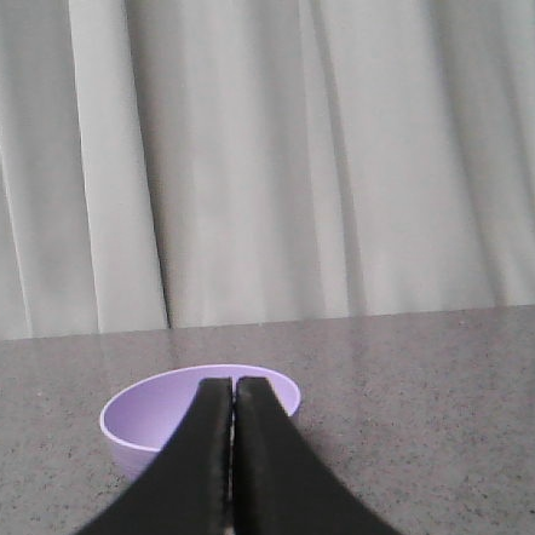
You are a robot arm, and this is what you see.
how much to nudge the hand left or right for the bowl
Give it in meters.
0.064 m to the left

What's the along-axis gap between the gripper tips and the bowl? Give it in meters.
0.269 m

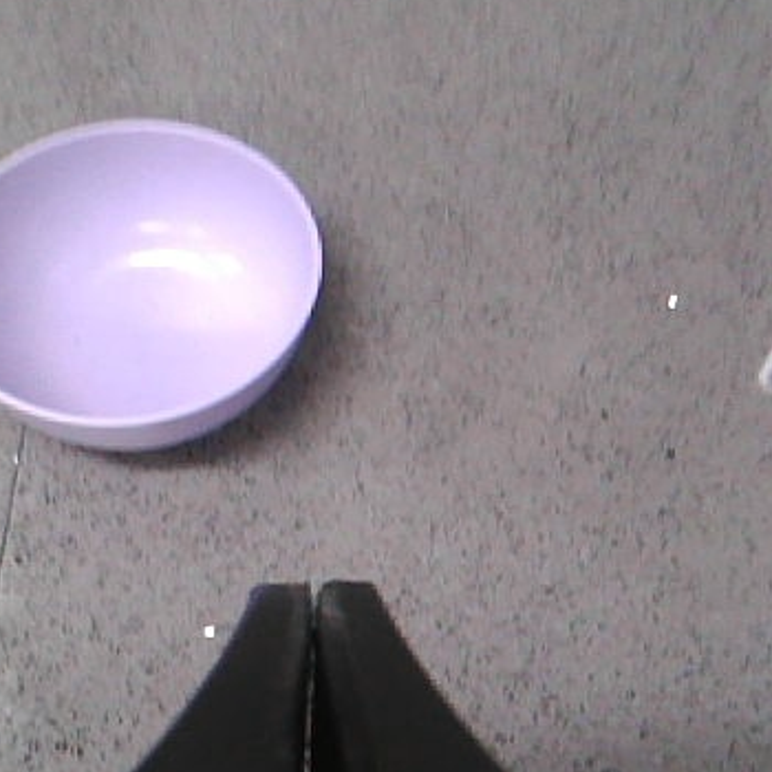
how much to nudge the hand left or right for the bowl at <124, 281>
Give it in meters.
0.070 m to the left

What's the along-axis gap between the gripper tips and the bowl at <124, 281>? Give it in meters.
0.310 m

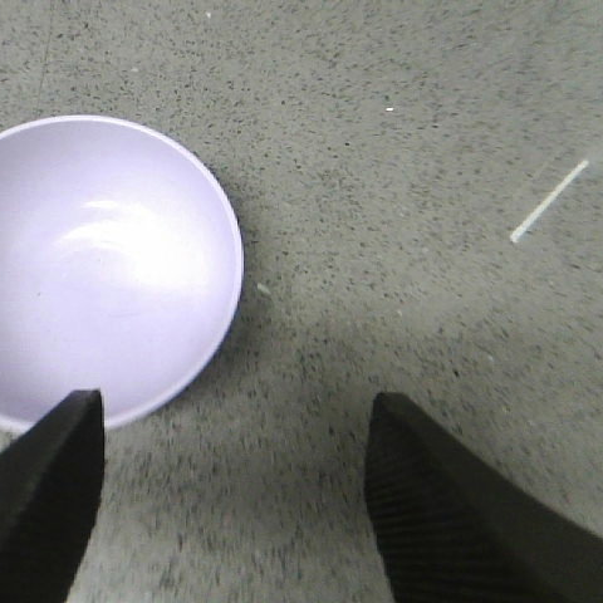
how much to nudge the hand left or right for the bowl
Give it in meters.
0.077 m to the left

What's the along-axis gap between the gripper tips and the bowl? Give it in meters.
0.182 m

